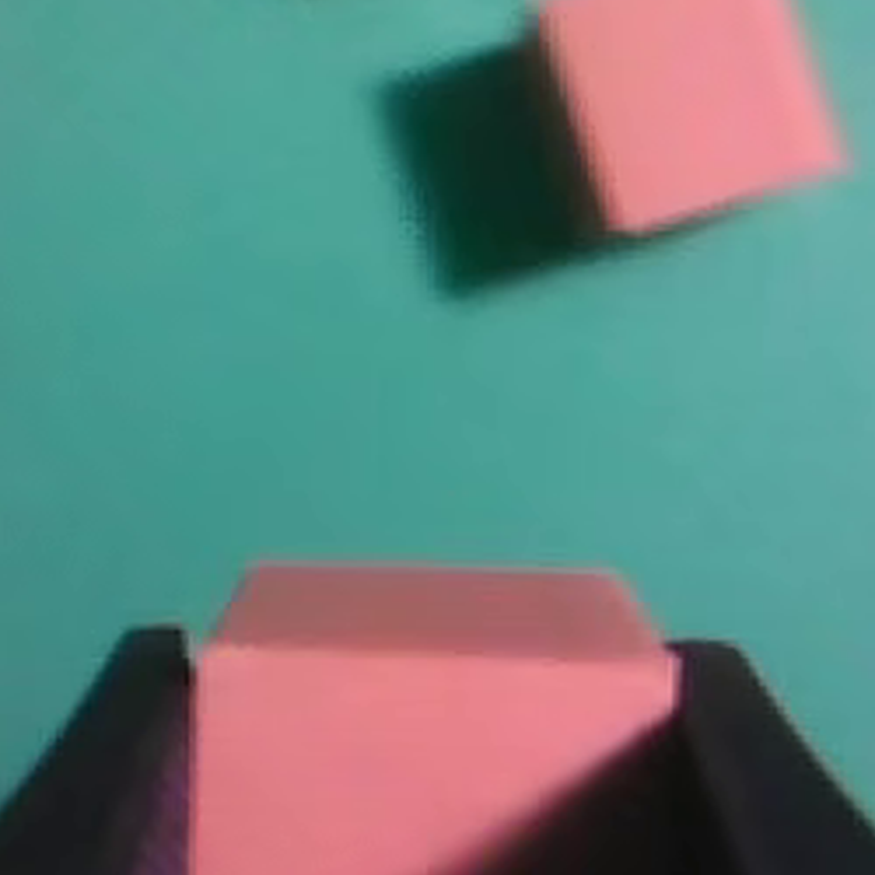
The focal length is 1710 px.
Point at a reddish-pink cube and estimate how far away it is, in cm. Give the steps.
Location: (432, 768)
Opposite edges: (189, 842), (665, 856)
Size in pixels = sqrt((665 - 189)^2 + (856 - 842)^2) = 476 px
Physical size: about 2.8 cm
Distance from the camera = focal length * physical size / size in pixels = 1710 * 2.8 / 476 = 10.1 cm
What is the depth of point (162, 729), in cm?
10.2
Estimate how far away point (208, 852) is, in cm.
10.1
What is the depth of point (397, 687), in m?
0.101
